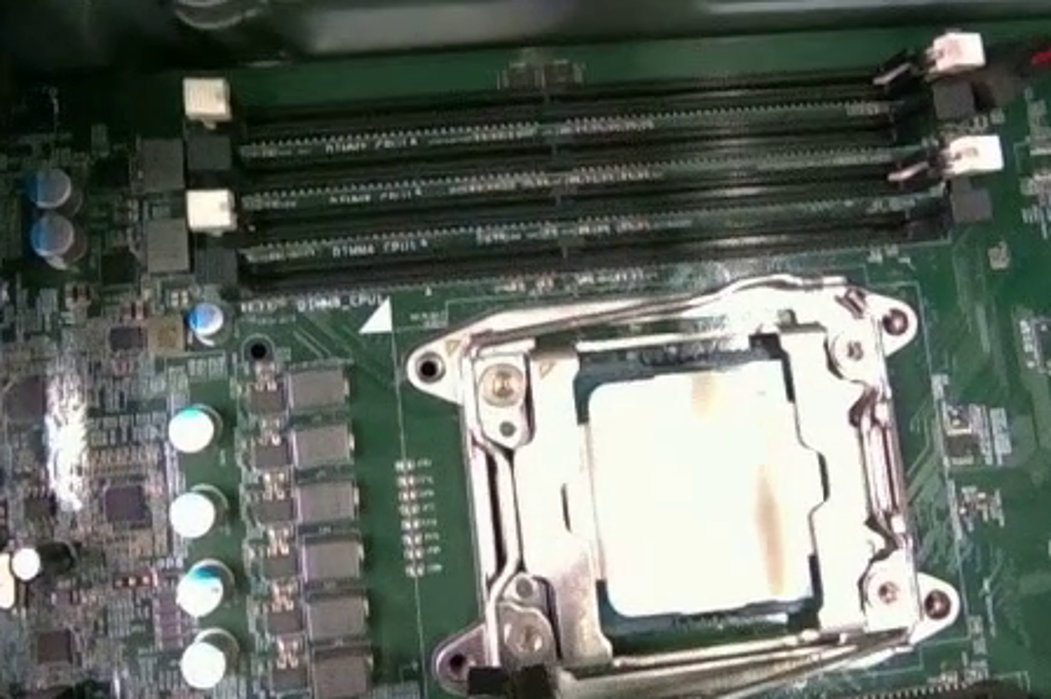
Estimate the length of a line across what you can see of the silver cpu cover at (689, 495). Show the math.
Physical size ≈ 8.3 cm
Edge pixels: (474, 523), (900, 468)
Apparent size = sqrt((900 - 474)^2 + (523 - 468)^2) = 430 px
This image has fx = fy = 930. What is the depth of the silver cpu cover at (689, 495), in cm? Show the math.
Depth = focal length * physical size / apparent size = 930 * 8.3 / 430 = 18.0 cm
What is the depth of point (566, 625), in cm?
16.9
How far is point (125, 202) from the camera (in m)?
0.178
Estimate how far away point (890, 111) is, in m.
0.190
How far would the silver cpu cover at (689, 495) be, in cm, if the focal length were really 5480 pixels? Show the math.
Depth = focal length * physical size / apparent size = 5480 * 8.3 / 430 = 105.8 cm
